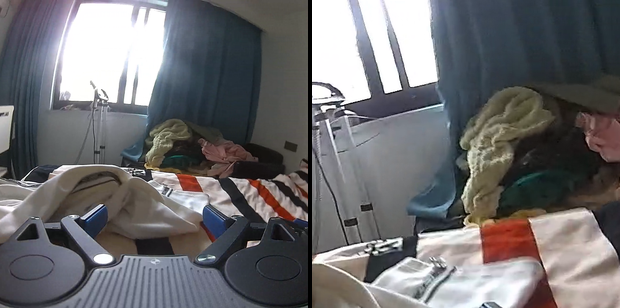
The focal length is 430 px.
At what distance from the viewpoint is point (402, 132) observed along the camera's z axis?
6.184 feet

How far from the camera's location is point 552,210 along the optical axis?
1.405m

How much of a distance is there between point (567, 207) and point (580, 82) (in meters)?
0.665

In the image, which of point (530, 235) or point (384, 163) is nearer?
point (530, 235)

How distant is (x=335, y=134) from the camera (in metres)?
1.796

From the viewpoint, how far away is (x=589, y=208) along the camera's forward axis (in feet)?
4.503

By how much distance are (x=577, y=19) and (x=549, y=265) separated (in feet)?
4.913

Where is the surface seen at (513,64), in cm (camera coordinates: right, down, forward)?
(21.4, -38.6, 182.8)

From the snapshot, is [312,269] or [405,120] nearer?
[312,269]

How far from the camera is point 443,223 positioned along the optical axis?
156.3 cm

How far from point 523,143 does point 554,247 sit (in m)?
0.880

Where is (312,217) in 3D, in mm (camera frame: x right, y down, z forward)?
(-710, 289, 1887)

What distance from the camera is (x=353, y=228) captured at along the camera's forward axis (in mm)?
1624

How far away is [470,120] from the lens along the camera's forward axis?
1.773m

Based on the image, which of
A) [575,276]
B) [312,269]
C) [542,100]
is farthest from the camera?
[542,100]

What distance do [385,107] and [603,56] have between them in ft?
3.464

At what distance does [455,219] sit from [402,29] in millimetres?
966

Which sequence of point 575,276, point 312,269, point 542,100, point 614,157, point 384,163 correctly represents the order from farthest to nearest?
point 384,163 → point 542,100 → point 614,157 → point 575,276 → point 312,269

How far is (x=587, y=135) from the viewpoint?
58.02 inches

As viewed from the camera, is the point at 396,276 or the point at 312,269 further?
the point at 396,276

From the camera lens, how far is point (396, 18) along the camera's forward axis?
6.495 feet

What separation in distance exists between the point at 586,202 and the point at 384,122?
94.6 cm

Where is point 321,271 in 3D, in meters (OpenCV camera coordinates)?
(-0.176, 0.145, 0.493)
